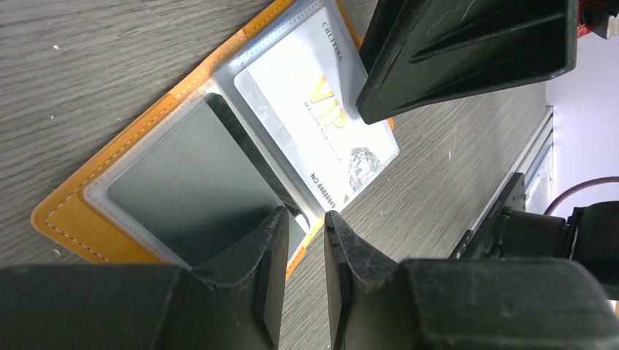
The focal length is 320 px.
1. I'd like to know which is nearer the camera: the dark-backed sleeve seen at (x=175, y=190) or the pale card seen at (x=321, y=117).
dark-backed sleeve
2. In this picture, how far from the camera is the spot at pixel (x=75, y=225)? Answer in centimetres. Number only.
9.5
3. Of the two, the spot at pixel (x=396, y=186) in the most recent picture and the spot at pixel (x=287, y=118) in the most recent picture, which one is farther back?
spot at pixel (x=396, y=186) in the most recent picture
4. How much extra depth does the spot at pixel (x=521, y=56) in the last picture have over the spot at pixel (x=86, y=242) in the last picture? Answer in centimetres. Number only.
2.4
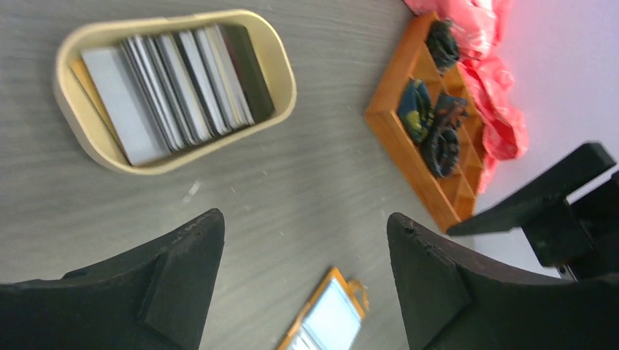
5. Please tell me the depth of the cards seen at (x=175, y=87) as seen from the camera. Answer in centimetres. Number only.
24.6
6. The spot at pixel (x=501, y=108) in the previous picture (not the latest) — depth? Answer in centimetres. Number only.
37.0
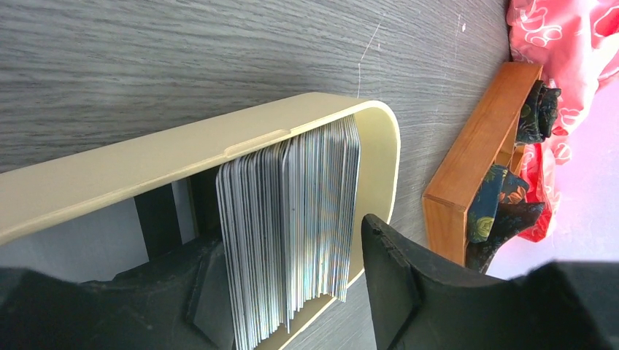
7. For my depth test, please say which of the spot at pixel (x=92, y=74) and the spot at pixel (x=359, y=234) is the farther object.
spot at pixel (x=359, y=234)
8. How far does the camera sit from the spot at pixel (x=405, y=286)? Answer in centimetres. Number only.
8.0
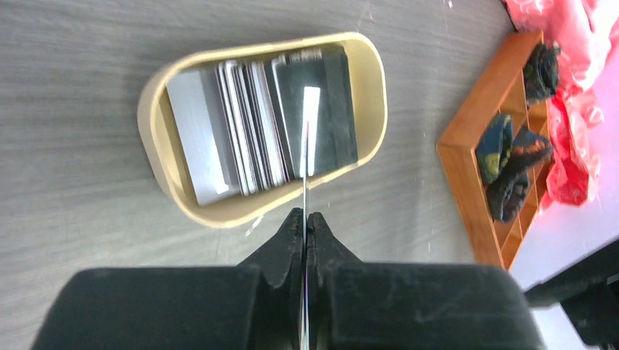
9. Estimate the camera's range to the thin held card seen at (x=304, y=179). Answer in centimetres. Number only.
22.1
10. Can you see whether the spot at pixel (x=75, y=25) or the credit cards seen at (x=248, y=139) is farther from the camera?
credit cards seen at (x=248, y=139)
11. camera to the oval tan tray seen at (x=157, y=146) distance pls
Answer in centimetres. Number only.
16.6
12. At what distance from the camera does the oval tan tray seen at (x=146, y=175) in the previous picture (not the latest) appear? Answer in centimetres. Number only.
7.7
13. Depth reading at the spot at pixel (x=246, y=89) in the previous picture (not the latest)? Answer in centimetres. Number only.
13.9
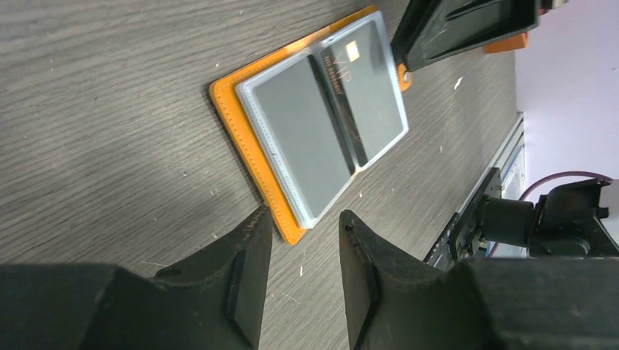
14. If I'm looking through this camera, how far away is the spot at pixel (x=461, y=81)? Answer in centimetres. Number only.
38.7
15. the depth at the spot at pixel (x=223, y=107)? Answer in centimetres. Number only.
15.3
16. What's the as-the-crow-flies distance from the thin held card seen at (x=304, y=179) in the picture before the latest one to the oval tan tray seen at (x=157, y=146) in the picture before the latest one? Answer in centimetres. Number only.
9.6
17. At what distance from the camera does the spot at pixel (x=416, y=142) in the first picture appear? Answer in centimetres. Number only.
24.5
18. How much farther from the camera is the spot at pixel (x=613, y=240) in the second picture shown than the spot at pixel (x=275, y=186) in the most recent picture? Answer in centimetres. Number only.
4.0
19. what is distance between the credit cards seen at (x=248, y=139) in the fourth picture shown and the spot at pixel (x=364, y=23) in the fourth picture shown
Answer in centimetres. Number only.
17.3
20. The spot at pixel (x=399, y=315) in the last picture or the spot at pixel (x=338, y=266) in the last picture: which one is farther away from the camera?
spot at pixel (x=338, y=266) in the last picture
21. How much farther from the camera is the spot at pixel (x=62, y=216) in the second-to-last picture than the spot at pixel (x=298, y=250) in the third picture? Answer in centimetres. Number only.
4.3
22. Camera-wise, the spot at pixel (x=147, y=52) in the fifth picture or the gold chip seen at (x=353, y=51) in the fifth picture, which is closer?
spot at pixel (x=147, y=52) in the fifth picture
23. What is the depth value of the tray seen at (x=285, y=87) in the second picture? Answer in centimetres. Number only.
31.8
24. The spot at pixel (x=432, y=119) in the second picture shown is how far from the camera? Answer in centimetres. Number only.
48.7
